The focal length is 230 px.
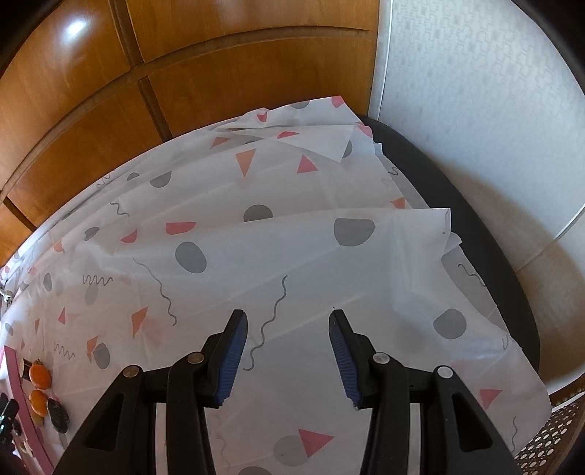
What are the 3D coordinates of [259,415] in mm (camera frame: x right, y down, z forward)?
(-22, 125, 143)

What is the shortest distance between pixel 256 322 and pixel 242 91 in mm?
328

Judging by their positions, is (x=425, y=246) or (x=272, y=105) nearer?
(x=425, y=246)

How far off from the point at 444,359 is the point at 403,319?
5.8 centimetres

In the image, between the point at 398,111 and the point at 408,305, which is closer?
the point at 408,305

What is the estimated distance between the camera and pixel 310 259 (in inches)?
6.70

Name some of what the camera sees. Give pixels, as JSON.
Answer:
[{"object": "oranges", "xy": [40, 376]}]

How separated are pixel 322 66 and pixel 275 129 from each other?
0.167 meters

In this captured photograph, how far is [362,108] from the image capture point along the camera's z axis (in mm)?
378

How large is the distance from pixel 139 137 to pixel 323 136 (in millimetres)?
284

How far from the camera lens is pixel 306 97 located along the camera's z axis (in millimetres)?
320

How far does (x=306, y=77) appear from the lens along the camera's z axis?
11.25 inches

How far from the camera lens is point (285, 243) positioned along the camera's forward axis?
0.551 feet

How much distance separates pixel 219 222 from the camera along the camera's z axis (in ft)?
0.760

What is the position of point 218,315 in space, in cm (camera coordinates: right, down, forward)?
(-5.9, 5.3, 18.3)

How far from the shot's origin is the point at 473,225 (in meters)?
0.220

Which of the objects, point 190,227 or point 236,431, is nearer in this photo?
point 236,431

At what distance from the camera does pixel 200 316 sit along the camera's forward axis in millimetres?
184
